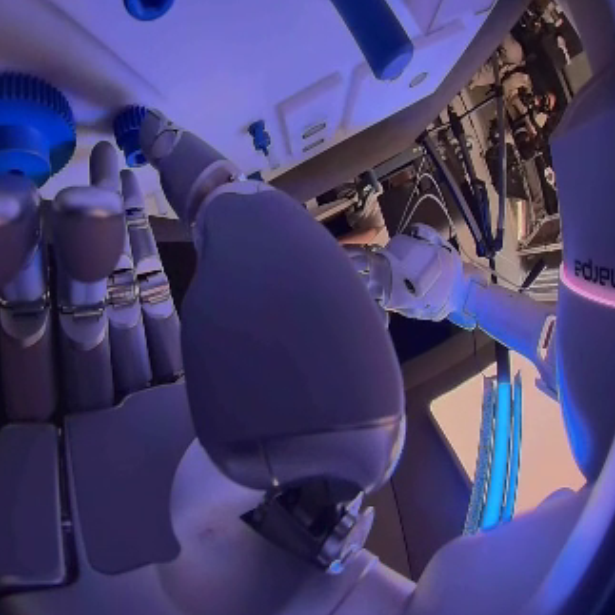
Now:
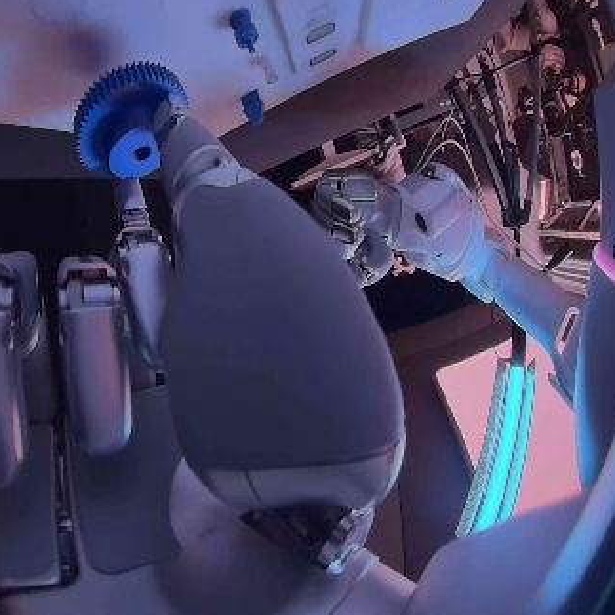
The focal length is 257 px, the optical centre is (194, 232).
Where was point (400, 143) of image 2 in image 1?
[378, 191]
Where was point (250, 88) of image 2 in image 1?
[255, 169]
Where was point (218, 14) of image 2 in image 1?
[240, 126]
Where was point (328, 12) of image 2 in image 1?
[321, 117]
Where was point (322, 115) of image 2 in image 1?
[311, 180]
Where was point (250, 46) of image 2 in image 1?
[264, 149]
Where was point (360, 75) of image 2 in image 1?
[342, 147]
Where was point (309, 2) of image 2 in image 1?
[308, 113]
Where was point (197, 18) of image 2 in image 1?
[226, 129]
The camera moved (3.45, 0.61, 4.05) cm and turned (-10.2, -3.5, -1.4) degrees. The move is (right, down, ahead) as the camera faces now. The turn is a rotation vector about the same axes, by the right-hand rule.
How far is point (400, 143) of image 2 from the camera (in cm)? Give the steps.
Match in image 1: (378, 191)
Lens distortion: too large to triangulate
Estimated depth ≈ 104.4 cm
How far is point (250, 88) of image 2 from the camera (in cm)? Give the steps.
Match in image 1: (255, 169)
Lens distortion: too large to triangulate
Estimated depth ≈ 22.6 cm
